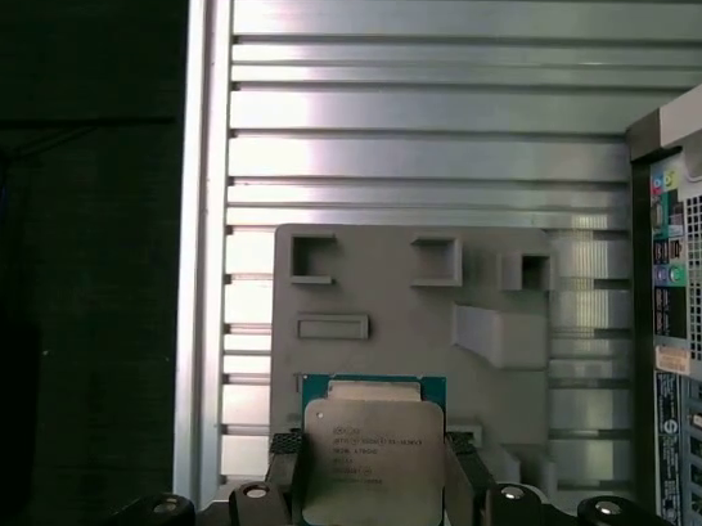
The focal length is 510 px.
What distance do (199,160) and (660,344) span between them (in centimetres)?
38.5

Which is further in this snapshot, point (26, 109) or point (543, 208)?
point (26, 109)

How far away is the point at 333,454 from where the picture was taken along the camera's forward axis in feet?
0.50

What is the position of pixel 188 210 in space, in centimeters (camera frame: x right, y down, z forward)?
(-13.2, -4.3, 41.1)

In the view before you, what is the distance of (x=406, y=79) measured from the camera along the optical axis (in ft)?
1.37

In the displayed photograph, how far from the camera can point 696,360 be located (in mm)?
347

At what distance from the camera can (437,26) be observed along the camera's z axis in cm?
42.0

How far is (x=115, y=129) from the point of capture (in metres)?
1.26

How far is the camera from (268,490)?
0.11 meters

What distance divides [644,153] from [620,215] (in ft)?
0.18

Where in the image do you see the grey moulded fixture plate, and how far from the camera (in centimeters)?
(408,311), 40.3 centimeters

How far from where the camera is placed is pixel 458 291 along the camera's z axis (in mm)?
404

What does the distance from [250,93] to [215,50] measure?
48 millimetres

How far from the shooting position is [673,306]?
0.37 m

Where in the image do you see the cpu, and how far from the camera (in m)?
(370, 453), 0.153 m

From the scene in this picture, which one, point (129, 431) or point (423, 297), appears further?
point (129, 431)

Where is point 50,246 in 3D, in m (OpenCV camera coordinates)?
(-0.749, -0.042, 1.251)

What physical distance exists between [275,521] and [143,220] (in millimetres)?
1267

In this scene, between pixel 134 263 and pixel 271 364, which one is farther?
pixel 134 263
